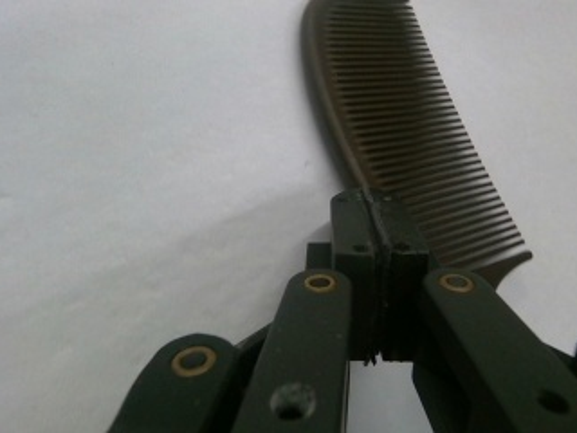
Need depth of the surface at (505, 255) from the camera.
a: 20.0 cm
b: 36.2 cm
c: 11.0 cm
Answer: c
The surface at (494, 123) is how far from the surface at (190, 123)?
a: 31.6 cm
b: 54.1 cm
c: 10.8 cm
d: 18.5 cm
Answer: c
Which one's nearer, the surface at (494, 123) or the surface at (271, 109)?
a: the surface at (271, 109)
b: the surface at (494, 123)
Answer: a
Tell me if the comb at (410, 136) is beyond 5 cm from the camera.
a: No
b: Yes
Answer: b
